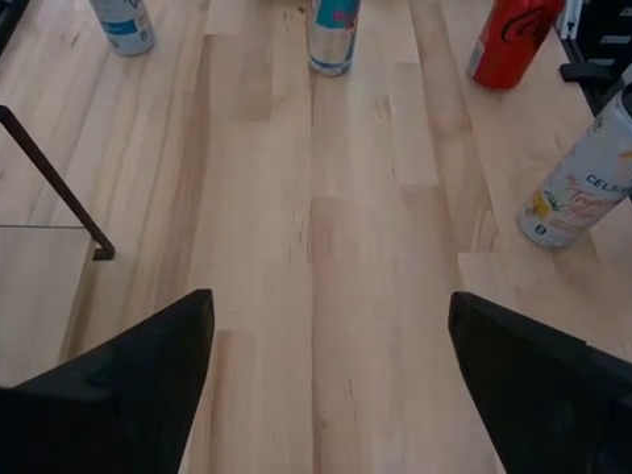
**Is pixel (630, 224) in front of pixel (507, 356), as seen from the camera? (yes/no)**
No.

**Please report the distance between the lens and pixel (340, 281).**
39.3 cm.

**Which lies at a shorter distance from the camera: pixel (145, 353) or pixel (346, 79)?**
Pixel (145, 353).

**How far is pixel (528, 382) from me, looking through this camera?**
7.9 cm.

